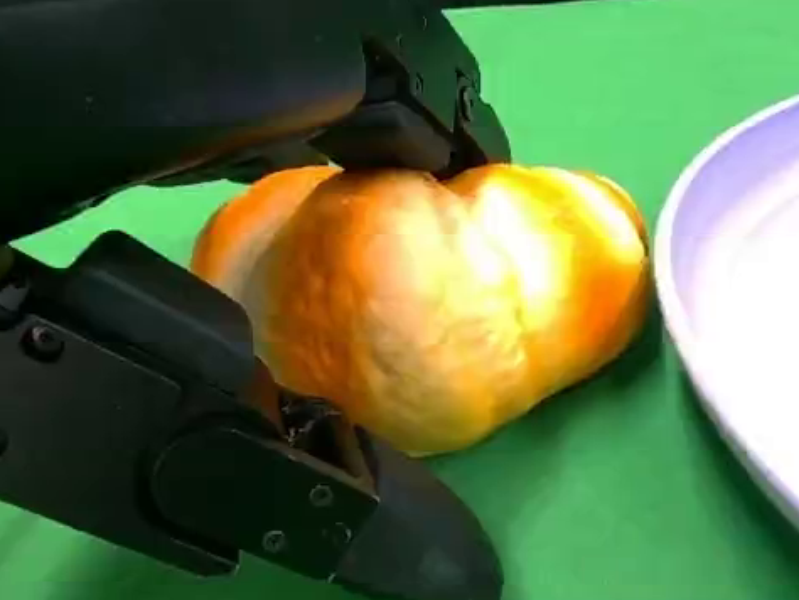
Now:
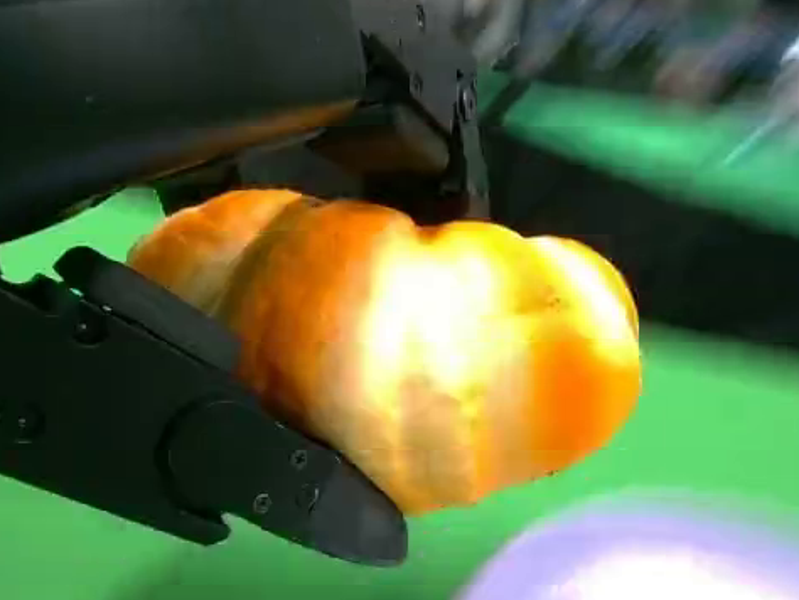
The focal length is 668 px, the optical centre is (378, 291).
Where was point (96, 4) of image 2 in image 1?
on the gripper
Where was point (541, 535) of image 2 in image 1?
[772, 138]
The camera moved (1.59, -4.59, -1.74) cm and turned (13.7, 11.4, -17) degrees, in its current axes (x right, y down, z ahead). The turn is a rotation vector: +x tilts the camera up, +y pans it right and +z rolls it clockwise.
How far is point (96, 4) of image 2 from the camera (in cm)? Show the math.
Match in image 1: it moves with the camera, so can't triangulate
Depth ≈ 6.0 cm
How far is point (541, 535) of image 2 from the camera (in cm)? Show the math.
Match in image 1: (772, 138)
Lens distortion: small
Without the rotation = (772, 138) rotated by (-13.7, -11.4, 17) degrees = (611, 396)
Shift in y = 396 - 535 = -139 px
Pixels from centre = 396 - 291 = 105 px
Depth = (focal length * move down - pixels from centre * move ahead) / shift = (668 * (-4.59) - 105 * (-1.74)) / (-139) = (-3066.12 - (-182.7)) / (-139) = -2883.42 / (-139) = 20.7 cm
